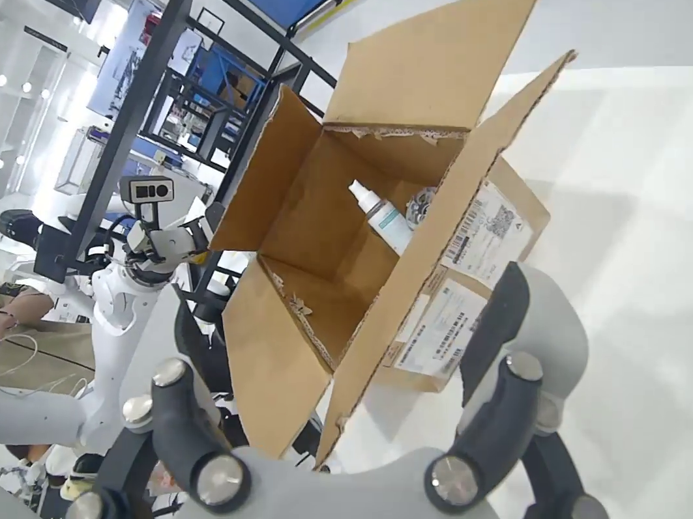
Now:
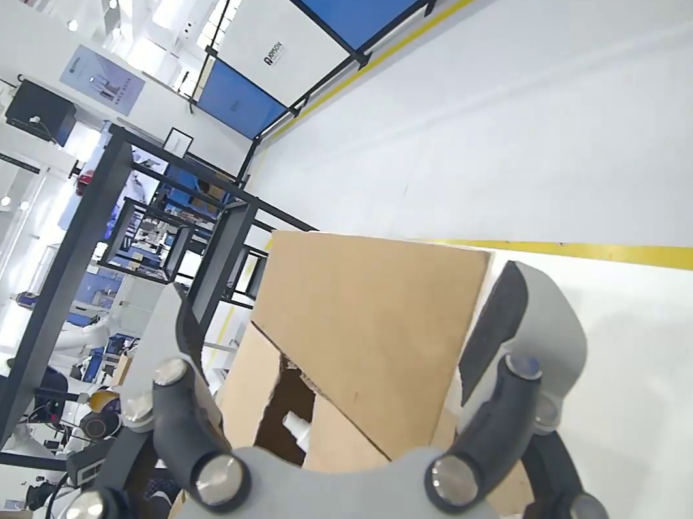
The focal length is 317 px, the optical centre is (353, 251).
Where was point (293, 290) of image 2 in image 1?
[369, 83]
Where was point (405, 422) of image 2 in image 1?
[462, 102]
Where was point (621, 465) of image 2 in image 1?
[597, 196]
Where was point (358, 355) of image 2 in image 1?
[429, 88]
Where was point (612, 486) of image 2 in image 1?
[588, 209]
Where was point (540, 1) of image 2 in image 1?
out of view
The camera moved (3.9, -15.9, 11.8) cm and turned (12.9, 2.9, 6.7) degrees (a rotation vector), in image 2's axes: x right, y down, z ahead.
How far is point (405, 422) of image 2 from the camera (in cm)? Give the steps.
Match in image 1: (462, 102)
Lens distortion: small
Without the rotation = (462, 102) rotated by (-12.9, -2.9, -6.7) degrees = (424, 174)
Shift in y = 174 - 422 = -248 px
Pixels from centre = 174 - 251 = -77 px
Depth = (focal length * move down - pixels from centre * move ahead) / shift = (317 * (-15.9) - (-77) * 11.8) / (-248) = (-5040.3 - (-908.6)) / (-248) = -4131.7 / (-248) = 16.7 cm
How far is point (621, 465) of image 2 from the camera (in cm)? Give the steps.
Match in image 1: (597, 196)
Lens distortion: too large to triangulate
Depth ≈ 20.3 cm
